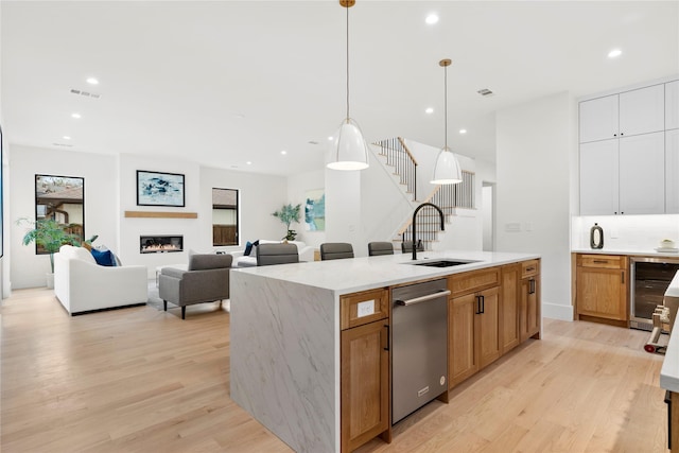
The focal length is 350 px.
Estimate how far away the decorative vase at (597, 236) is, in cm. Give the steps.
Endpoints: (596, 222), (596, 249)
Actual size ≈ 33.8 cm
Apparent size = 249 - 222 = 27 px
Distance from the camera = focal length * actual size / apparent size = 350 * 33.8 / 27 = 438.1 cm
